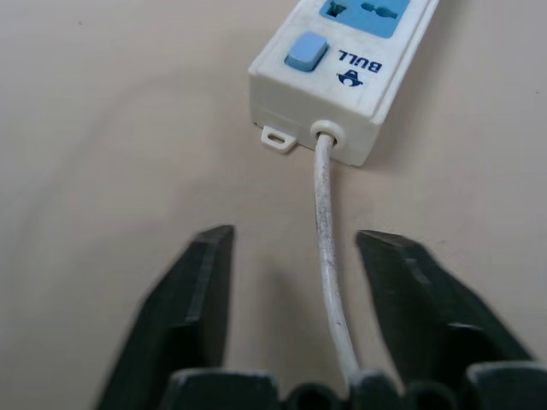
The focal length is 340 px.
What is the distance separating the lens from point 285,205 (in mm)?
160

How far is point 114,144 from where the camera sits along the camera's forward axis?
0.554ft

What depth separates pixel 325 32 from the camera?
0.160 metres

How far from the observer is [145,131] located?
0.173 m

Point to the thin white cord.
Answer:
[328, 248]

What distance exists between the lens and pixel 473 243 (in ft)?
0.515

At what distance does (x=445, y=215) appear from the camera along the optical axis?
163 millimetres

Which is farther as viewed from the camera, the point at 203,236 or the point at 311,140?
the point at 311,140

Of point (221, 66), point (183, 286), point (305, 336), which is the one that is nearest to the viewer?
point (183, 286)

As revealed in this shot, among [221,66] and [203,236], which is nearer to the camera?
[203,236]

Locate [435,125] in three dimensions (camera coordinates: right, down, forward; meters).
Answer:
(0.093, -0.044, 0.187)

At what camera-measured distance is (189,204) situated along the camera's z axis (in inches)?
6.19

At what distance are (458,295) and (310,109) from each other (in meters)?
0.105

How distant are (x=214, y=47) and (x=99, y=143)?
90mm

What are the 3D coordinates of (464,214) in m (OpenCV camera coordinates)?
(0.096, 0.005, 0.164)

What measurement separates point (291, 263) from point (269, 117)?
2.82 inches

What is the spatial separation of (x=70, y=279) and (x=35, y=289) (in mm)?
14

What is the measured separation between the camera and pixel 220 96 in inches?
7.36
